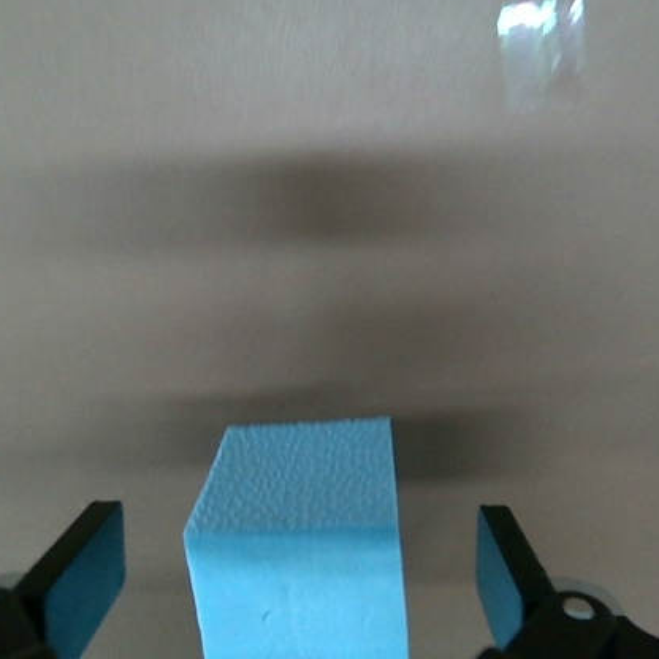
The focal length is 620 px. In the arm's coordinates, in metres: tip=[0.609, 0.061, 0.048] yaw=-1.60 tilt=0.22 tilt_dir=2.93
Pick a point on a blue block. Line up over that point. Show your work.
Blue block: at (292, 533)
Where the gripper would land: (302, 517)
Error right in the picture ≈ -0.001 m
Error up in the picture ≈ 0.006 m, after correcting for the viewing angle (in raw pixels, the point is below the landing spot)
Picture right, in the arm's axes = (cos(yaw), sin(yaw)) = (cos(-1.60), sin(-1.60)) = (-0.029, -1.000)
Picture up, in the arm's axes = (-sin(yaw), cos(yaw)) = (1.000, -0.029)
Move = error right * picture right + error up * picture up = -0.001 * (-0.029, -1.000) + 0.006 * (1.000, -0.029) = (0.006, 0.001) m
Goal = tip + move = (0.609, 0.061) + (0.006, 0.001) = (0.615, 0.062) m
Length of the move = sqrt(0.006^2 + 0.001^2) = 0.006 m
Already lined up (within 0.02 m)? 0.006 < 0.02, so yes
